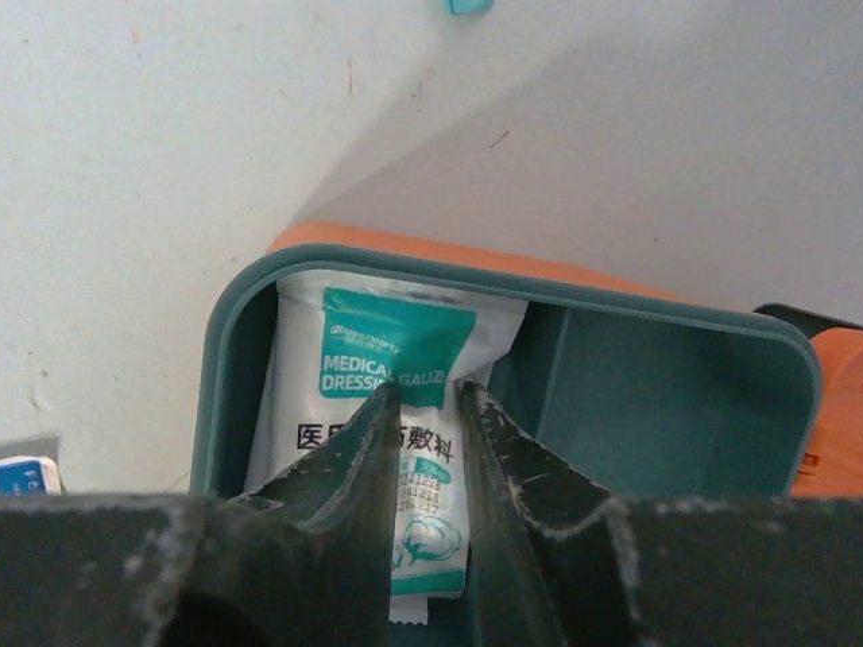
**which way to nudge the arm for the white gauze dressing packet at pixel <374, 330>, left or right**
left

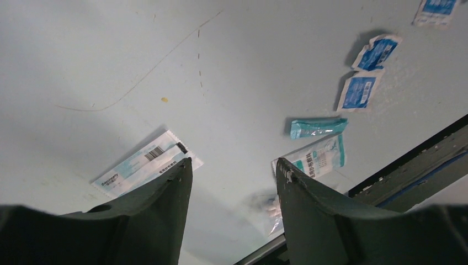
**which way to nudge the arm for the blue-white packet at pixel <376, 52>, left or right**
right

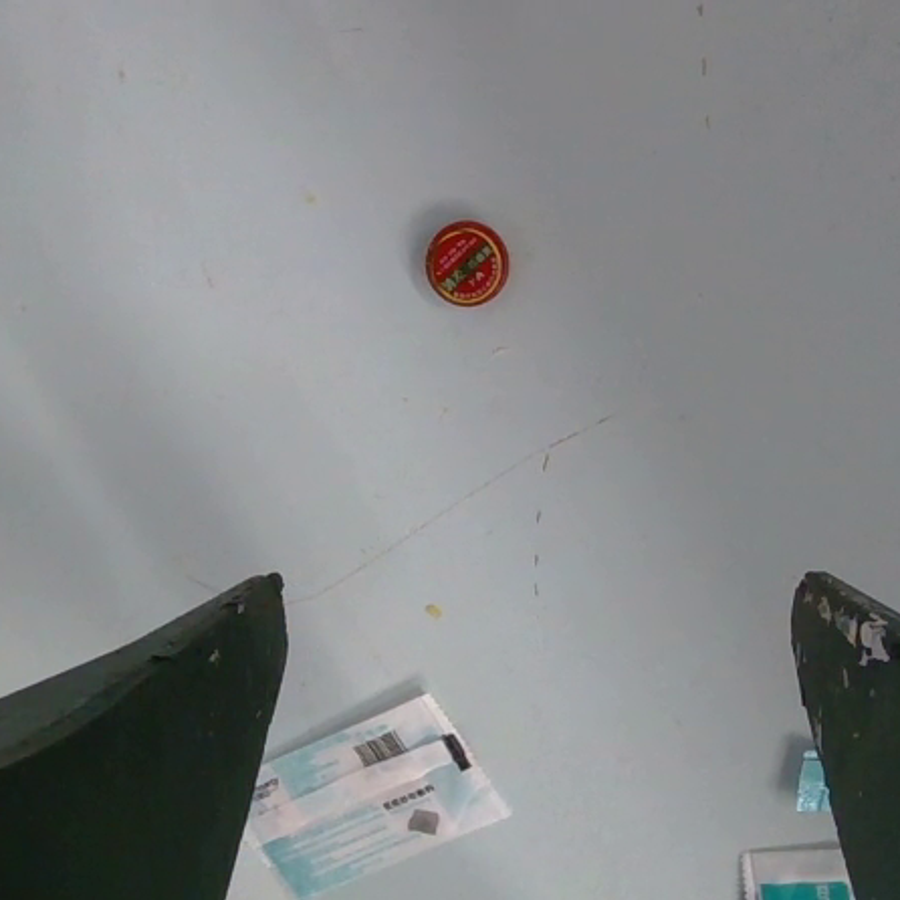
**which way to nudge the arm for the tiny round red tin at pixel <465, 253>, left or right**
left

